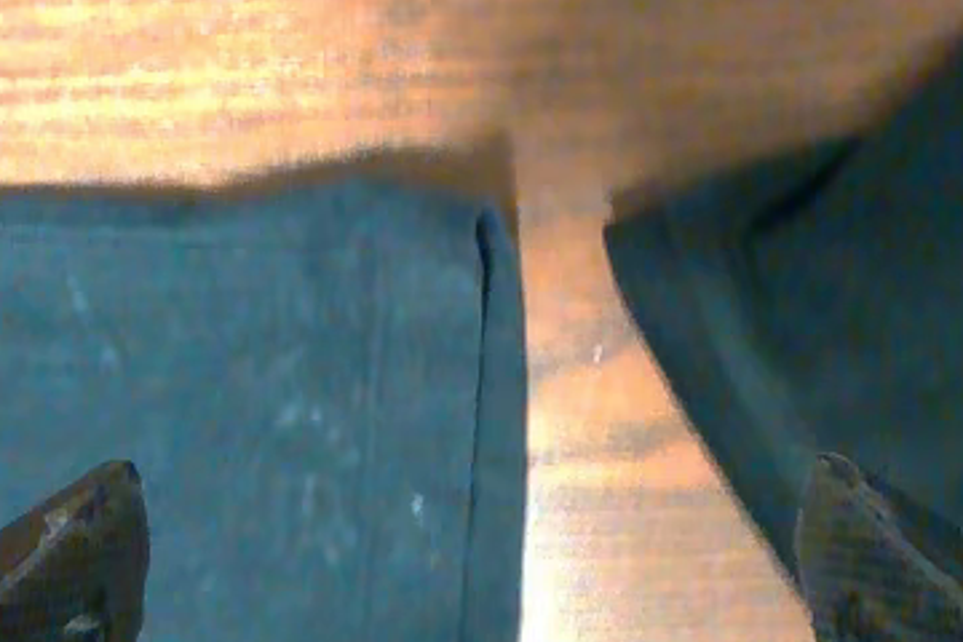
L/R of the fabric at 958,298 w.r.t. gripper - right
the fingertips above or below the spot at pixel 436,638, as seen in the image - above
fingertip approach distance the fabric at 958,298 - 8 cm
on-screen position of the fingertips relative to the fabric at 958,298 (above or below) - below
